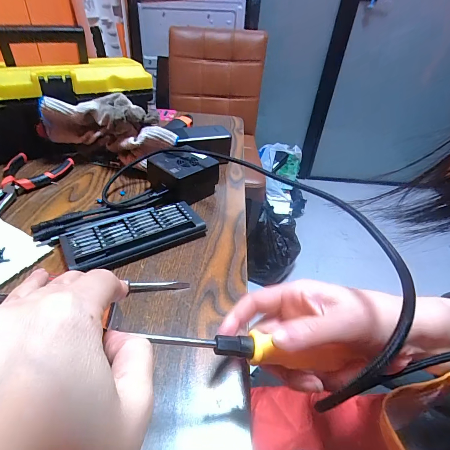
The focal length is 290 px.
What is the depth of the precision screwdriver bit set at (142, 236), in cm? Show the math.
Edges: (63, 257), (199, 216)
True size ≈ 16.6 cm
Size in the image = √((199 − 63)² + (257 − 216)²) = 142 px
Distance = focal length × true size / size in the image = 290 × 16.6 / 142 = 33.9 cm
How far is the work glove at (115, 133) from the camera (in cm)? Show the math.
Edges: (38, 102), (175, 144)
True size ≈ 22.5 cm
Size in the image = √((175 − 38)² + (144 − 102)²) = 143 px
Distance = focal length × true size / size in the image = 290 × 22.5 / 143 = 45.6 cm
